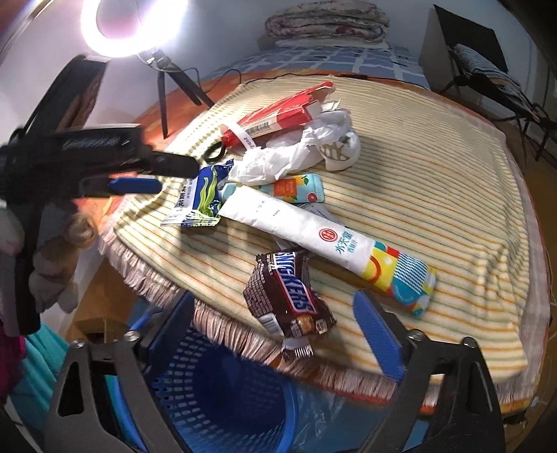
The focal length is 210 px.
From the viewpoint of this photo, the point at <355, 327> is 5.3 inches away.
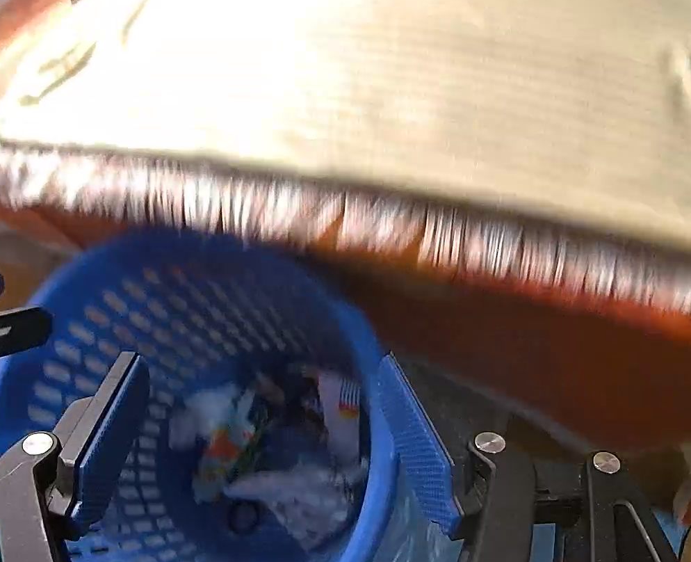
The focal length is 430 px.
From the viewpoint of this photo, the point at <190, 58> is 7.9 inches away.
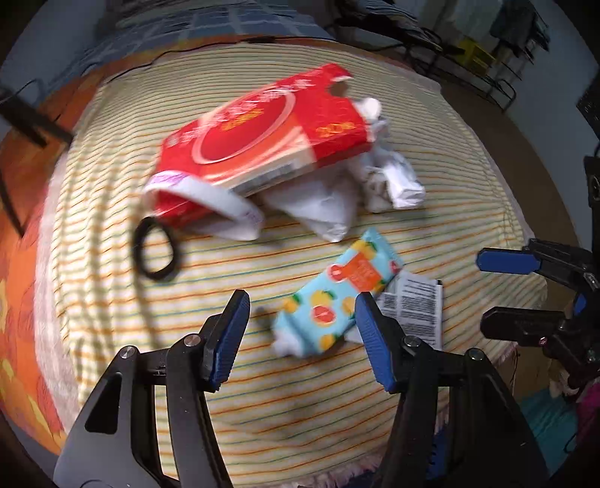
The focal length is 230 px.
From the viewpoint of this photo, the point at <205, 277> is 5.0 inches away.
